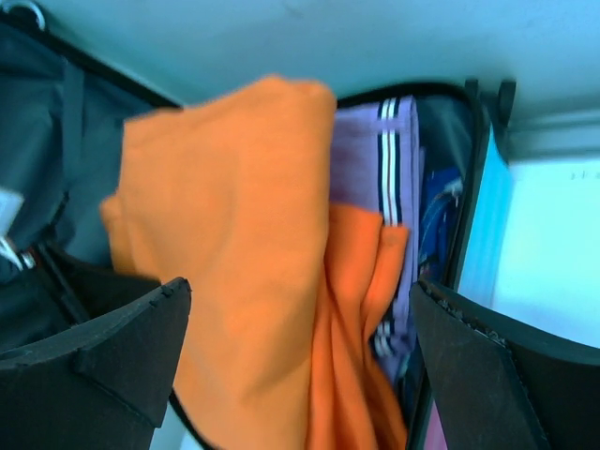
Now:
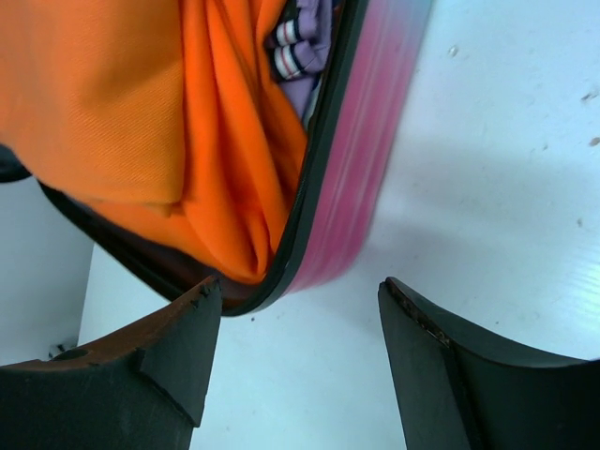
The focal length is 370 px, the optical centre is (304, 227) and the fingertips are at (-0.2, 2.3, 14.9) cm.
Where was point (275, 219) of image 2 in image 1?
out of view
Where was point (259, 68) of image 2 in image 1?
[364, 356]
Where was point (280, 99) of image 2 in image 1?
[378, 373]
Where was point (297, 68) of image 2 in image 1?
[391, 351]
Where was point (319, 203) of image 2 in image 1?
out of view
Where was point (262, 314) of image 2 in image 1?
out of view
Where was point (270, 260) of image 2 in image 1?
out of view
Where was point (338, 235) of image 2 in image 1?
out of view
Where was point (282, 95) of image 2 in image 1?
[380, 369]
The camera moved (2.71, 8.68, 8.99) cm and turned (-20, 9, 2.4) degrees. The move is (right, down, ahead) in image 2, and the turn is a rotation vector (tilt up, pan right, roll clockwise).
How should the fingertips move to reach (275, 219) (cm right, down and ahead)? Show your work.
Match in image 1: out of view, so can't triangulate
Depth by eye ≈ 22.4 cm
Right of the camera = (x − centre x) × depth ÷ focal length = (275 − 304) × 22.4 ÷ 370 = -1.8 cm
Down from the camera = (y − centre y) × depth ÷ focal length = (219 − 227) × 22.4 ÷ 370 = -0.5 cm
Offset = (right, down, depth) − fingertips = (-1.8, -0.5, 22.4) − (-0.2, 2.3, 14.9) = (-1.6, -2.8, 7.5) cm
Between the fingers? no
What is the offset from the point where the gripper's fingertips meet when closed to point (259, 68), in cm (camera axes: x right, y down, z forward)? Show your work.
Match in image 1: (364, 356)
Lens distortion: small
Corrected for the turn = (364, 356) rotated by (20, -9, -2.4) degrees = (306, 220)
Parallax in y = 220 − 68 = 152 px
Pixels from centre = 220 − 227 = -7 px
Depth = (focal length × move down − pixels from centre × move ahead) ÷ parallax = (370 × 8.68 − (-7) × 8.99) ÷ 152 = (3211.6 − (-62.93)) ÷ 152 = 3274.53 ÷ 152 = 21.5 cm
Right of the camera = (x − centre x) × depth ÷ focal length = (259 − 304) × 21.5 ÷ 370 = -2.6 cm
Down from the camera = (y − centre y) × depth ÷ focal length = (68 − 227) × 21.5 ÷ 370 = -9.2 cm
Offset = (right, down, depth) − fingertips = (-2.6, -9.2, 21.5) − (-0.2, 2.3, 14.9) = (-2.4, -11.5, 6.6) cm
Between the fingers? no
